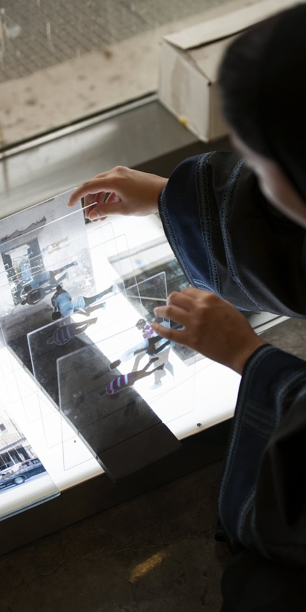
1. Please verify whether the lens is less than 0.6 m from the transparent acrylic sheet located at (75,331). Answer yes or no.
no
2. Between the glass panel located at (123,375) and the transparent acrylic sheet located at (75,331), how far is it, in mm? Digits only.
115
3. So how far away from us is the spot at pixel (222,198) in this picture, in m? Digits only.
1.410
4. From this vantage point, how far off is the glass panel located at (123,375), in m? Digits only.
1.476
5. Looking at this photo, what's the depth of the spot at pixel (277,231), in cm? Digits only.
139.2
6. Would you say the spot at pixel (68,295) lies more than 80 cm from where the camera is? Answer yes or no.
yes
